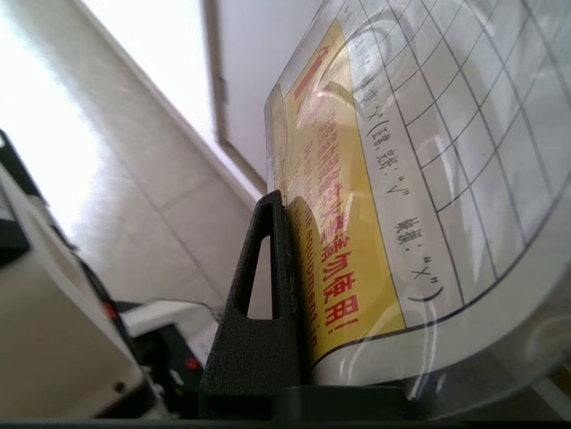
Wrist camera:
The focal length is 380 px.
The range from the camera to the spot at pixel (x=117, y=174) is 1.6 m.
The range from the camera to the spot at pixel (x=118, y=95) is 1.8 m.
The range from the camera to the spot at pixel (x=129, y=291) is 1.4 m.
